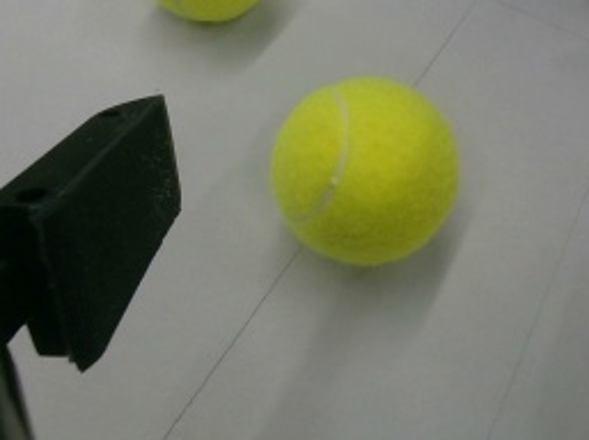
Operator: Is the tennis ball located at (365, 154) more than 0.05 m wide, edge to edge? Return a boolean.
Robot: True
Operator: Compute the depth of the tennis ball located at (365, 154) in camera coordinates.
Robot: About 0.151 m.
